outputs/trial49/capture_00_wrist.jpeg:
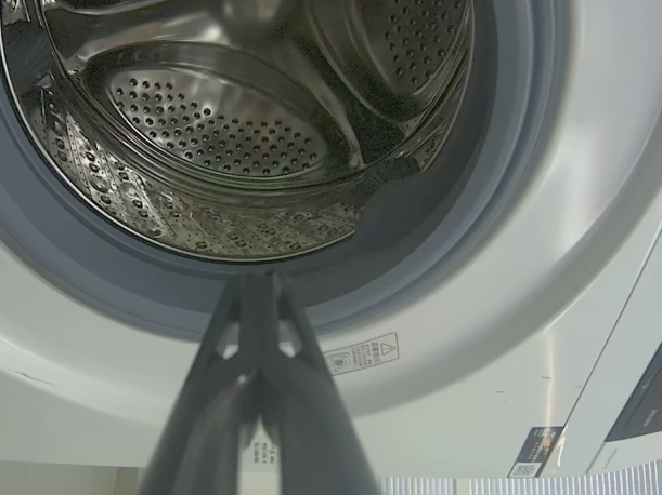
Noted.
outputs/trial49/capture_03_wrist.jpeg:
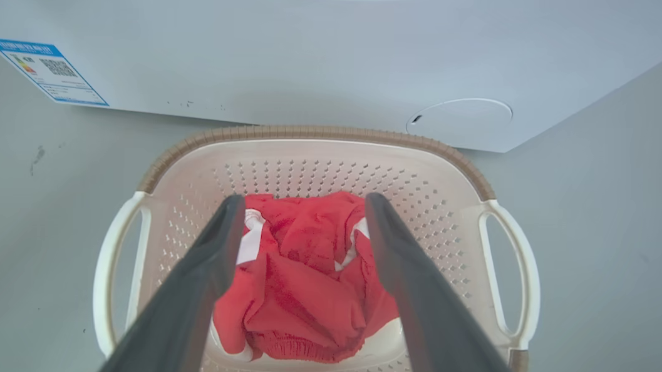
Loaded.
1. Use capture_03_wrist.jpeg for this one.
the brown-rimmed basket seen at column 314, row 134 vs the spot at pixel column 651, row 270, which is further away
The spot at pixel column 651, row 270.
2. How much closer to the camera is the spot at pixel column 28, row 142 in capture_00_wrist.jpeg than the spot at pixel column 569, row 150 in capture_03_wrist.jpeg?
15 centimetres.
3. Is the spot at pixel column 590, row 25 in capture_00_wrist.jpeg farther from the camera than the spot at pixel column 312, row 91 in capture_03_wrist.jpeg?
No.
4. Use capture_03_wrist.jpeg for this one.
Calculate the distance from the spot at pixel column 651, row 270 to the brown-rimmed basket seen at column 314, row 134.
Approx. 55 centimetres.
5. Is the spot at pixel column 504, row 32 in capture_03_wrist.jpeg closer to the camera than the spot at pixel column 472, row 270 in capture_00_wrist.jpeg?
Yes.
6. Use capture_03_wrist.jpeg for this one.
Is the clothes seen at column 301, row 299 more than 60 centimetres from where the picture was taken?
No.
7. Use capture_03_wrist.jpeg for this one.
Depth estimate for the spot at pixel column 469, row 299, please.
Approx. 28 centimetres.
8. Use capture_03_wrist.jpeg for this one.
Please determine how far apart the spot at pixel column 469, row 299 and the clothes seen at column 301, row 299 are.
Approx. 15 centimetres.
